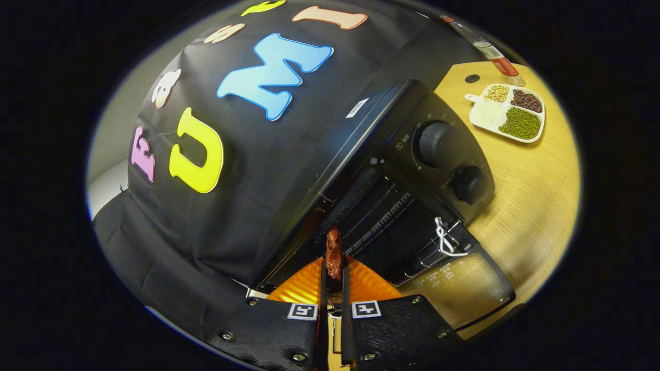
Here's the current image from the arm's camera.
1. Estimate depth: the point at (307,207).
around 11cm
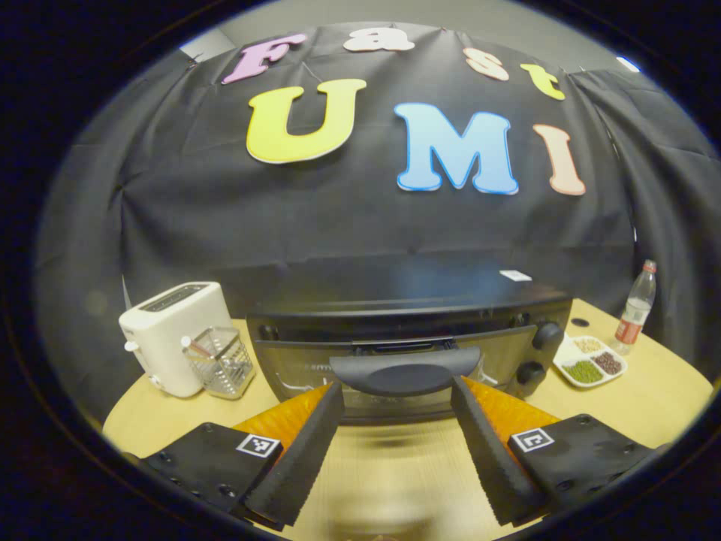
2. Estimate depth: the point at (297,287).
around 30cm
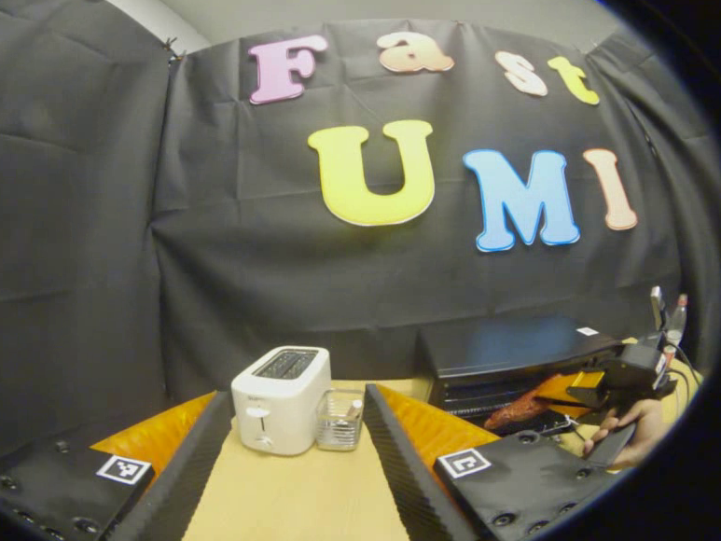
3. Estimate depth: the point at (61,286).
around 40cm
